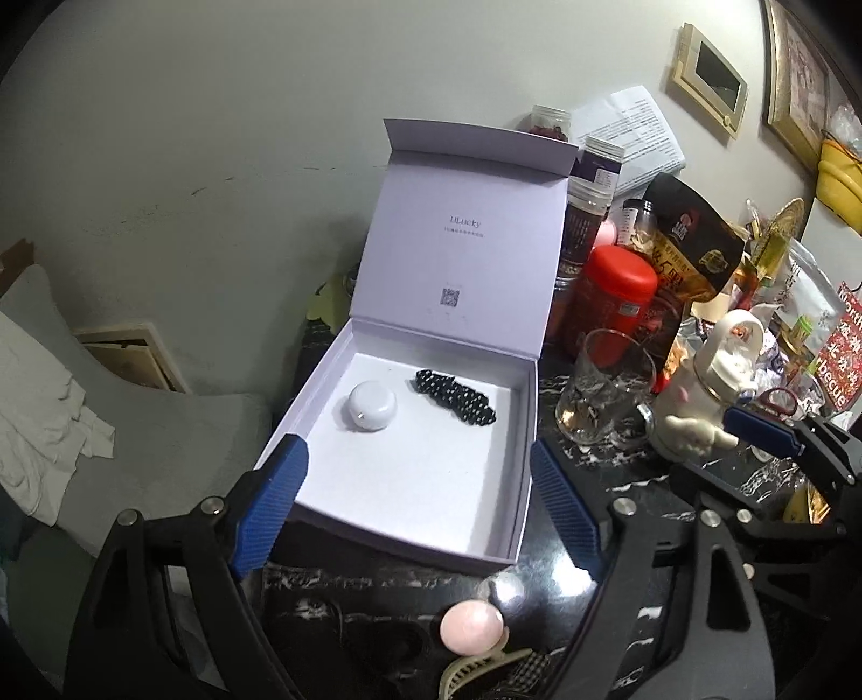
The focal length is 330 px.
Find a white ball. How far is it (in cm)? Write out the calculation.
Position in the image: (372, 404)
Edges: (350, 392), (391, 420)
Size in the image = √((391 − 350)² + (420 − 392)²) = 50 px
Physical size ≈ 5.1 cm
Depth = focal length × physical size ÷ size in the image = 330 × 5.1 ÷ 50 = 33.7 cm
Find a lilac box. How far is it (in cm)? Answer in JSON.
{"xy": [453, 292], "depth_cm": 36.7}
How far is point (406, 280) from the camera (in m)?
0.376
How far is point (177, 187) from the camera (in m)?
0.408
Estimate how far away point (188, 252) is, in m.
0.494
